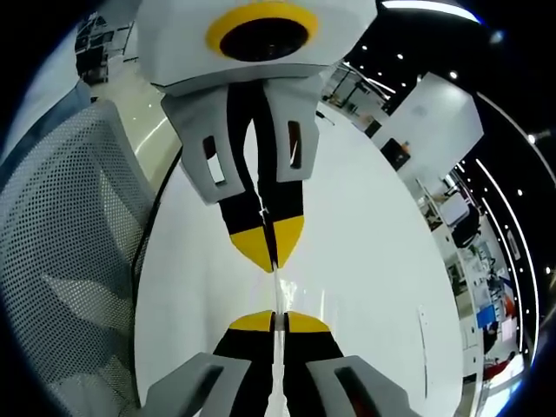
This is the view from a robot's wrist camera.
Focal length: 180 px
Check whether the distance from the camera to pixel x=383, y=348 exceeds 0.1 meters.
yes
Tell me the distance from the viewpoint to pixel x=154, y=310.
approx. 0.141 meters
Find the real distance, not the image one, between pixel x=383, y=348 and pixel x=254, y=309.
approx. 0.261 meters
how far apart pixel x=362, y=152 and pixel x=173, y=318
approx. 1.027 meters
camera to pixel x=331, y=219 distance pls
approx. 0.367 meters
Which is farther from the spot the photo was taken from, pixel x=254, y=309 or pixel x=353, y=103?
pixel x=353, y=103
